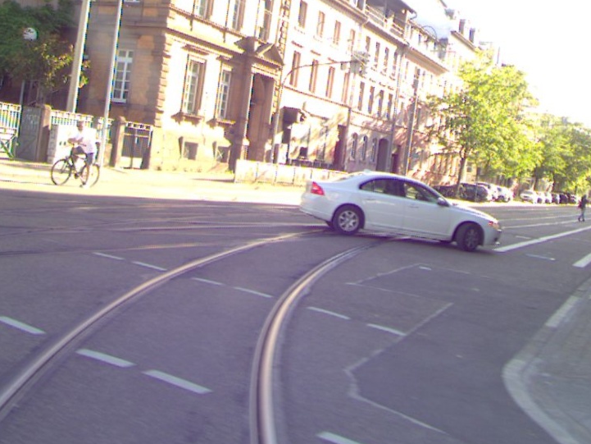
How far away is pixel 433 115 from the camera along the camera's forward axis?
7519 centimetres

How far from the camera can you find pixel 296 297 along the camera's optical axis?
9.04 metres

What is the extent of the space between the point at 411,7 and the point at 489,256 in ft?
158

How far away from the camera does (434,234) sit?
1858 cm

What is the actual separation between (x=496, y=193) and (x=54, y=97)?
161 ft

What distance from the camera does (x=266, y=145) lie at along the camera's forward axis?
143ft

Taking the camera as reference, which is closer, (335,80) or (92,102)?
(92,102)

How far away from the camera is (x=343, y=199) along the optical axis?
1829 cm

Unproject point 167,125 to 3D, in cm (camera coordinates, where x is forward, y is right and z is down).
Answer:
(3561, -566, -409)

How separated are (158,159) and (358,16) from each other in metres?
24.3

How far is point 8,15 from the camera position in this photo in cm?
3407

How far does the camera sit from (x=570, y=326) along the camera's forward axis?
1015 cm

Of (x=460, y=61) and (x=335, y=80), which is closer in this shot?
(x=335, y=80)

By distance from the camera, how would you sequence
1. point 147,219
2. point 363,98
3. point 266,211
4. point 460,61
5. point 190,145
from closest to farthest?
point 147,219 < point 266,211 < point 190,145 < point 363,98 < point 460,61

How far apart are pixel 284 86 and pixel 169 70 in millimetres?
11630

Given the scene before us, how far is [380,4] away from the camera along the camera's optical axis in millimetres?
59499

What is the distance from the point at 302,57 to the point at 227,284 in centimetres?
3920

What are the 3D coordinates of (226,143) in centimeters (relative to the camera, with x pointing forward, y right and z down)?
(4009, -343, -380)

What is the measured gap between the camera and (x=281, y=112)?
150ft

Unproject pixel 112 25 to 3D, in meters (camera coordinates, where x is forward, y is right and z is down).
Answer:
(35.85, -8.24, -8.50)

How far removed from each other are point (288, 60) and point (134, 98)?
1271cm

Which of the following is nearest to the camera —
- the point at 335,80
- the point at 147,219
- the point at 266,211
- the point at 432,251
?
the point at 147,219
